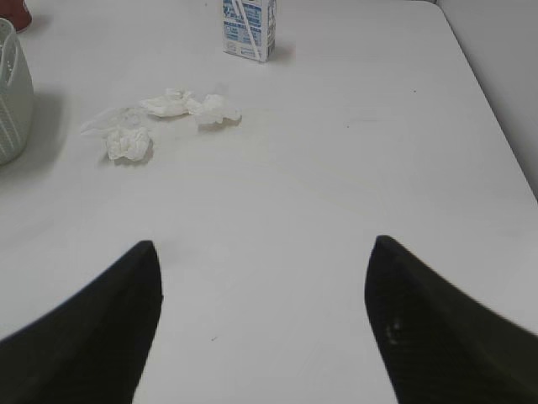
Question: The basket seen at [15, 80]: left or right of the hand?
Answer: Left

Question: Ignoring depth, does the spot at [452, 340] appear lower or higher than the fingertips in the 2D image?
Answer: Lower

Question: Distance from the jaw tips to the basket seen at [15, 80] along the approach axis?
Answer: 0.315 metres

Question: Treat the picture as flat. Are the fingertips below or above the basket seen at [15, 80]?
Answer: Below

